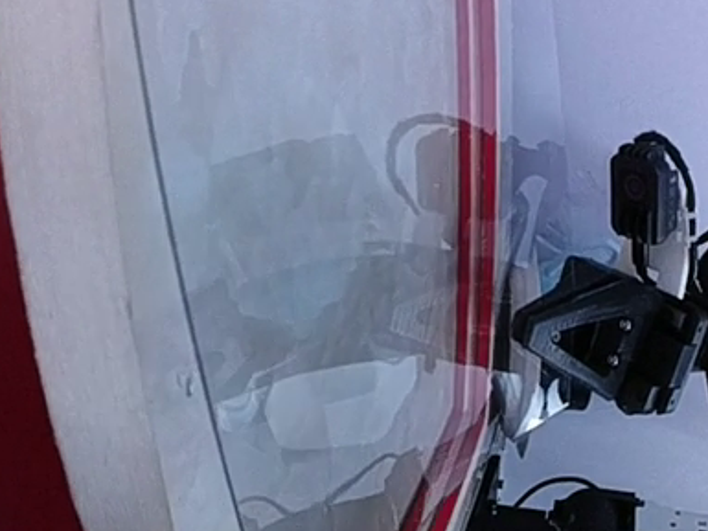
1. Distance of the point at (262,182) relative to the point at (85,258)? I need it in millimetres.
It's about 80 millimetres.
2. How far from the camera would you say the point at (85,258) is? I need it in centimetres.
About 6.2 centimetres from the camera.
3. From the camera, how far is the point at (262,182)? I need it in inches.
Somewhere near 5.5 inches.
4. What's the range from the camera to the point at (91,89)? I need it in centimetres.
I'd say 6.0 centimetres.
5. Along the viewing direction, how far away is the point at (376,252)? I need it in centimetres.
Somewhere near 21.7 centimetres.
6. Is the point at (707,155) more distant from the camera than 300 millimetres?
Yes.
